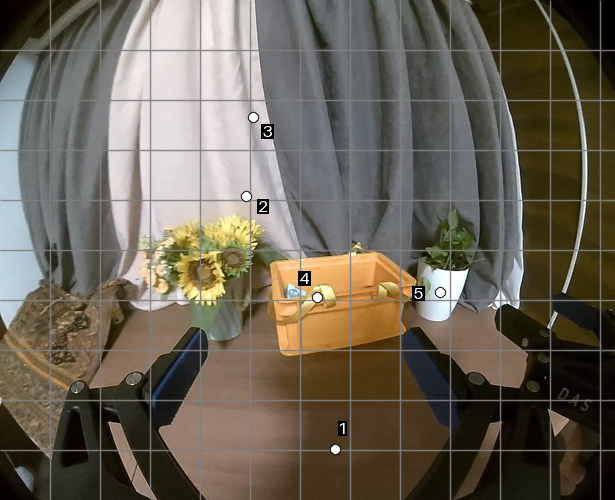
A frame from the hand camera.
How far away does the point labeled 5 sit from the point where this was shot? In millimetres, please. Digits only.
507
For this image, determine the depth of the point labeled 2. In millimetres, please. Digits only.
545
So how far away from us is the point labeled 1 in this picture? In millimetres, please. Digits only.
270
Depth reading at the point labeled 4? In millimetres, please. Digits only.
415
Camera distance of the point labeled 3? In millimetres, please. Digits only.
510
